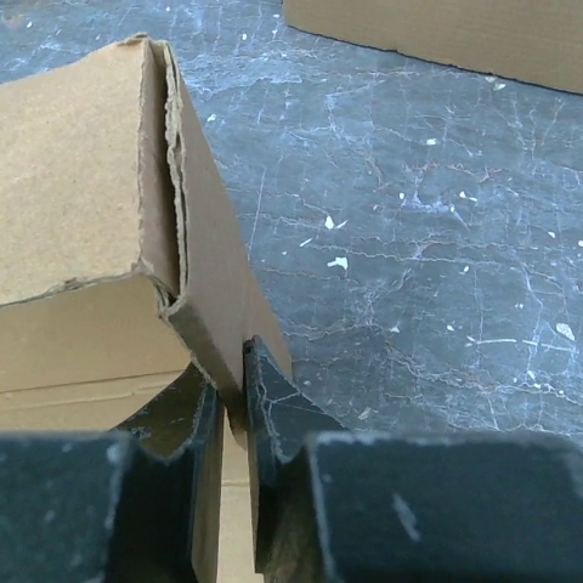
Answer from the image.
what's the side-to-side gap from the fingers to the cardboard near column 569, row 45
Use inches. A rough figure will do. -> Right 7 in
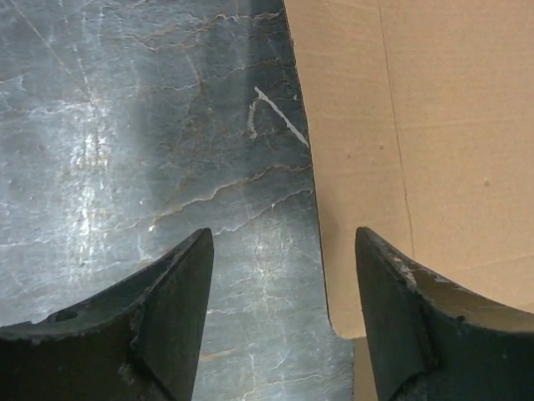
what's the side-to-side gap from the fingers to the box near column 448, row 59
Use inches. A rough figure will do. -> Right 3 in
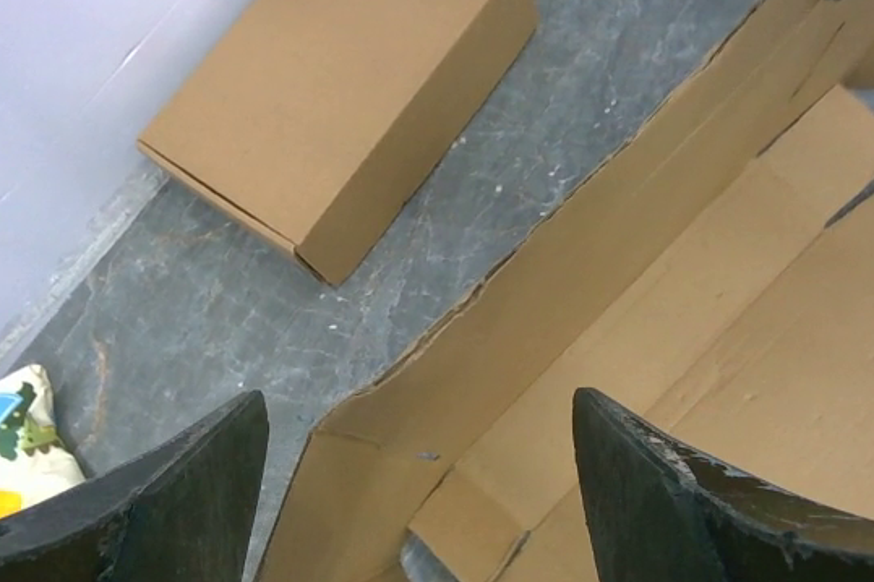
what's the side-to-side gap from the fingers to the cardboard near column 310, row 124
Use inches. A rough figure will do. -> Left 3 in
